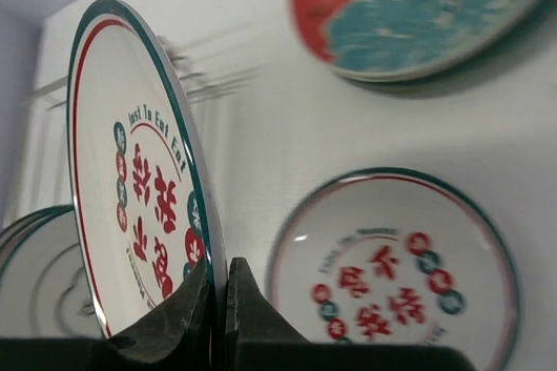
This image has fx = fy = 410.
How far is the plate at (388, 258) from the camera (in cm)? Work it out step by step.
Real size ≈ 19.1 cm
Edges: (279, 233), (519, 296)
Size in pixels = √((519 − 279)² + (296 − 233)²) = 248 px
Distance from the camera = focal length × real size / size in pixels = 410 × 19.1 / 248 = 31.6 cm
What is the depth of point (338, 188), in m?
0.356
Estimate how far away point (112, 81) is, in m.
0.198
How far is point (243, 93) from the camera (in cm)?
46.5
